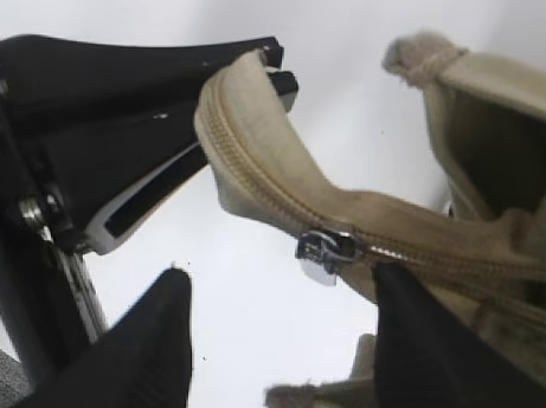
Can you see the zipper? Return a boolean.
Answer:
true
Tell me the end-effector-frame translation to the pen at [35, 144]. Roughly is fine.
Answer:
I can't spot any pen.
